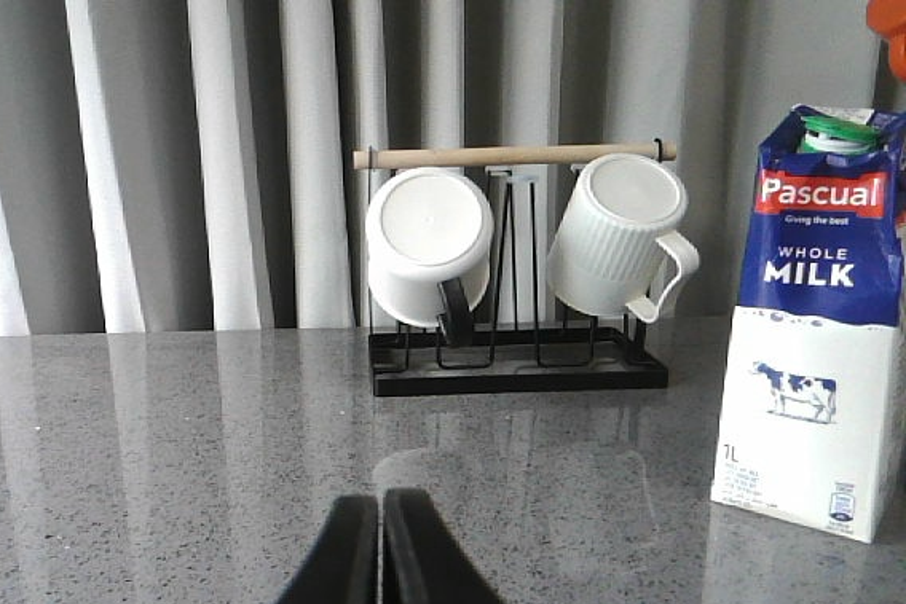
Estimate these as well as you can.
Q: Can the hand, opened 4.8 cm, get around the cup near column 616, row 235? Return JSON.
A: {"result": false}
Q: Tell me the distance between the carton near column 812, row 423 and the cup near column 616, row 235. [cm] Return JSON.
A: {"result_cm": 19.7}
Q: I need to know which of the carton and the cup near column 616, row 235 is farther from the camera. Return JSON.
A: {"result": "cup"}
